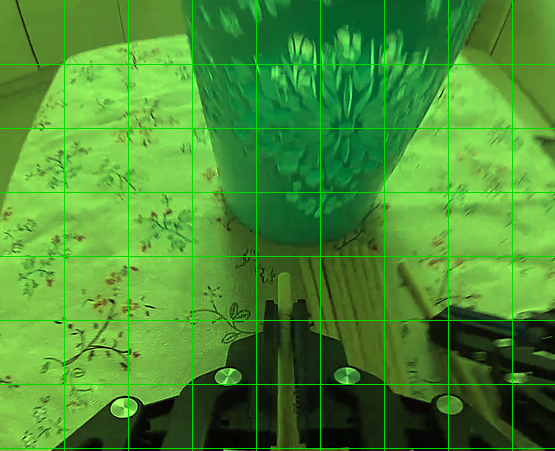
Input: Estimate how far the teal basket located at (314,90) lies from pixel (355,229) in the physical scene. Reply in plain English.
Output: approx 12.2 centimetres
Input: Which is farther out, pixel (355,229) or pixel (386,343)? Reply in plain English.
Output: Pixel (355,229) lies farther out.
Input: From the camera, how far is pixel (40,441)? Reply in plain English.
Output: 11.4 centimetres.
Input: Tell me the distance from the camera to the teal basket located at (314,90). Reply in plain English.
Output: Looks like 9.6 centimetres.
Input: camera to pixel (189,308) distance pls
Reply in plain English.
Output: Maybe 16.9 centimetres.
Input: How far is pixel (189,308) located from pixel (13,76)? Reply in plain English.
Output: 133.6 centimetres or so.
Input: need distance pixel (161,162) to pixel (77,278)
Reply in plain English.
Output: They're about 9.8 centimetres apart.
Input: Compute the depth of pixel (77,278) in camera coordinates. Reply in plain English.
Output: Looks like 17.1 centimetres.
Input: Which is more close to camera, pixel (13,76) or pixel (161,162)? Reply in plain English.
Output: Pixel (161,162), it seems.
